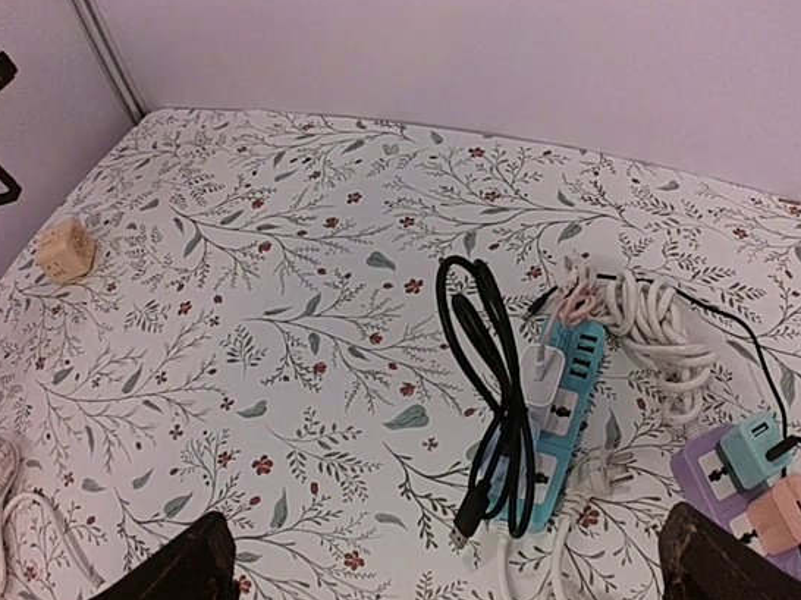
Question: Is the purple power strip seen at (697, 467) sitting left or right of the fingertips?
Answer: Right, no doubt.

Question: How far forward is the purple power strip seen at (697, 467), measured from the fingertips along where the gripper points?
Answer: 14.7 cm along the approach axis.

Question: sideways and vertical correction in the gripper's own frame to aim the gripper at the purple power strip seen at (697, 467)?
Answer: You'd move 17.0 cm right and 14.3 cm down.

